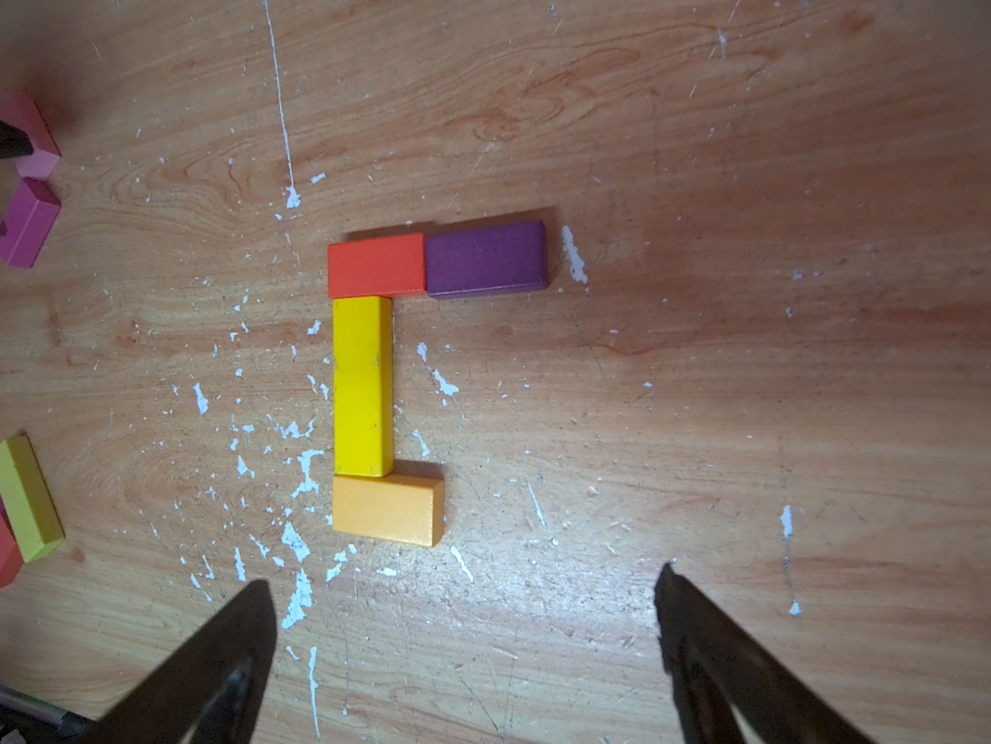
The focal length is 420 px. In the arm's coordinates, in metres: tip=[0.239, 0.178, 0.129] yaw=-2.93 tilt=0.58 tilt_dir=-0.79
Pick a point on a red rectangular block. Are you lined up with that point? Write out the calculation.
Red rectangular block: at (377, 266)
Going straight down, the gripper lands at: (548, 478)
Gap right in the image ≈ -0.088 m
Gap up in the image ≈ 0.101 m
Image right, in the arm's axes = (cos(yaw), sin(yaw)) = (cos(-2.93), sin(-2.93)) = (-0.978, -0.210)
Image up, in the arm's axes = (-sin(yaw), cos(yaw)) = (0.210, -0.978)
Move = gap right · image right + gap up · image up = -0.088 · (-0.978, -0.210) + 0.101 · (0.210, -0.978) = (0.107, -0.080) m
Goal = tip + move = (0.239, 0.178) + (0.107, -0.080) = (0.346, 0.098) m
Length of the move = √(0.107² + (-0.080)²) = 0.134 m
Lined up (within 0.02 m)? 0.134 ≥ 0.02, so no
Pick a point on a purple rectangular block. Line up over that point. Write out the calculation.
Purple rectangular block: at (485, 258)
Going straight down, the gripper lands at: (548, 478)
Gap right in the image ≈ -0.029 m
Gap up in the image ≈ 0.100 m
Image right, in the arm's axes = (cos(yaw), sin(yaw)) = (cos(-2.93), sin(-2.93)) = (-0.978, -0.210)
Image up, in the arm's axes = (-sin(yaw), cos(yaw)) = (0.210, -0.978)
Move = gap right · image right + gap up · image up = -0.029 · (-0.978, -0.210) + 0.100 · (0.210, -0.978) = (0.049, -0.092) m
Goal = tip + move = (0.239, 0.178) + (0.049, -0.092) = (0.288, 0.086) m
Length of the move = √(0.049² + (-0.092)²) = 0.104 m
Lined up before moving (within 0.02 m)? 0.104 ≥ 0.02, so no
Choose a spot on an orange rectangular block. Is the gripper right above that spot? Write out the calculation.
Orange rectangular block: at (388, 509)
Going straight down, the gripper lands at: (548, 478)
Gap right in the image ≈ -0.081 m
Gap up in the image ≈ -0.019 m
Image right, in the arm's axes = (cos(yaw), sin(yaw)) = (cos(-2.93), sin(-2.93)) = (-0.978, -0.210)
Image up, in the arm's axes = (-sin(yaw), cos(yaw)) = (0.210, -0.978)
Move = gap right · image right + gap up · image up = -0.081 · (-0.978, -0.210) + (-0.019) · (0.210, -0.978) = (0.075, 0.036) m
Goal = tip + move = (0.239, 0.178) + (0.075, 0.036) = (0.314, 0.214) m
Length of the move = √(0.075² + 0.036²) = 0.083 m
Lined up (within 0.02 m)? 0.083 ≥ 0.02, so no
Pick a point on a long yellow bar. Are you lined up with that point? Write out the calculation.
Long yellow bar: at (361, 385)
Going straight down, the gripper lands at: (548, 478)
Gap right in the image ≈ -0.098 m
Gap up in the image ≈ 0.042 m
Image right, in the arm's axes = (cos(yaw), sin(yaw)) = (cos(-2.93), sin(-2.93)) = (-0.978, -0.210)
Image up, in the arm's axes = (-sin(yaw), cos(yaw)) = (0.210, -0.978)
Move = gap right · image right + gap up · image up = -0.098 · (-0.978, -0.210) + 0.042 · (0.210, -0.978) = (0.105, -0.020) m
Goal = tip + move = (0.239, 0.178) + (0.105, -0.020) = (0.344, 0.158) m
Length of the move = √(0.105² + (-0.020)²) = 0.107 m
Lined up (within 0.02 m)? 0.107 ≥ 0.02, so no
